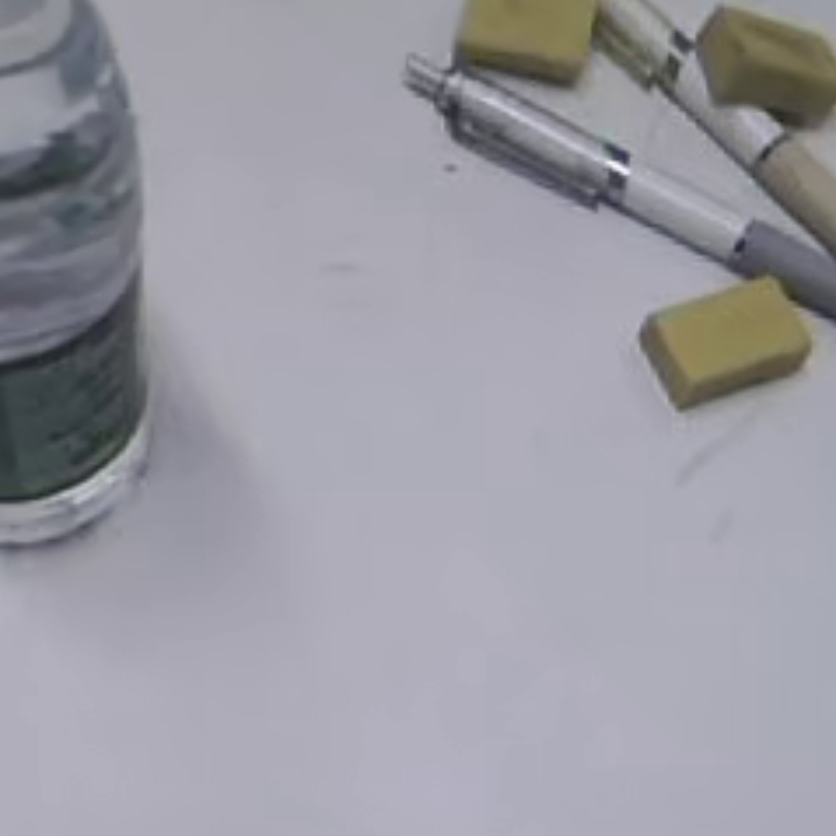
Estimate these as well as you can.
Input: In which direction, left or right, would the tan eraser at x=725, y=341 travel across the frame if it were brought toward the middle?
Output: left
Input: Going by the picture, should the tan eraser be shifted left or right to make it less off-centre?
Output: left
